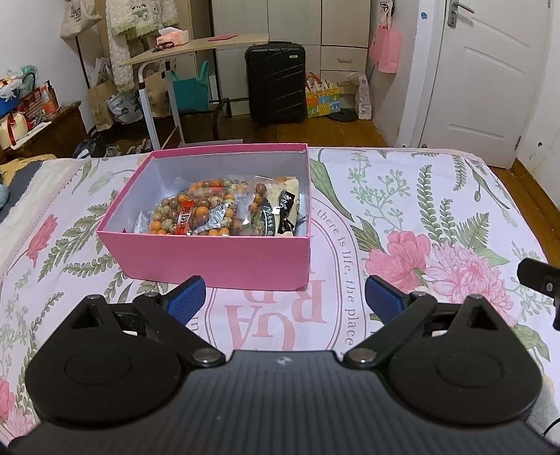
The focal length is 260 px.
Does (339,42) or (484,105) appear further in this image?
(339,42)

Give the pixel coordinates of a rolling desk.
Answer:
(194, 47)

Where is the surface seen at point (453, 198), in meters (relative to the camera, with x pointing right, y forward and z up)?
(0.359, 0.462, 0.056)

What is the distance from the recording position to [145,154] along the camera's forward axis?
0.644m

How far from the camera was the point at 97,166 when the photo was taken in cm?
63.4

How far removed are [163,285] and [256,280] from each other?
14.8cm

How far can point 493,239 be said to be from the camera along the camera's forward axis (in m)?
0.382

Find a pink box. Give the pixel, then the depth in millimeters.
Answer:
(207, 252), 305 millimeters

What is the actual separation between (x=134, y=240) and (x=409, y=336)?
32.2 centimetres

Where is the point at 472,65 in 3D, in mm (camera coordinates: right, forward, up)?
(1037, 928, 859)

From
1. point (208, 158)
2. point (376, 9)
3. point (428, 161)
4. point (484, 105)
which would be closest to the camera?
point (208, 158)

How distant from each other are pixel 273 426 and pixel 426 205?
1.675 ft

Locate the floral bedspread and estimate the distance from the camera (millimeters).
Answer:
(402, 211), 449 millimeters

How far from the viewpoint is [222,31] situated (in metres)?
1.324

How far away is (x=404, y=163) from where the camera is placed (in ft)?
1.825

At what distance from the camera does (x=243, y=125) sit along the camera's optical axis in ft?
5.545

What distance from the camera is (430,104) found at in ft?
3.810

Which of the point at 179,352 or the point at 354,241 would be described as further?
the point at 354,241

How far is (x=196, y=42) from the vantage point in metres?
0.891

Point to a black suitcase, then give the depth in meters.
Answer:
(276, 84), 1.459 meters

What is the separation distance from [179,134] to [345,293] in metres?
1.341
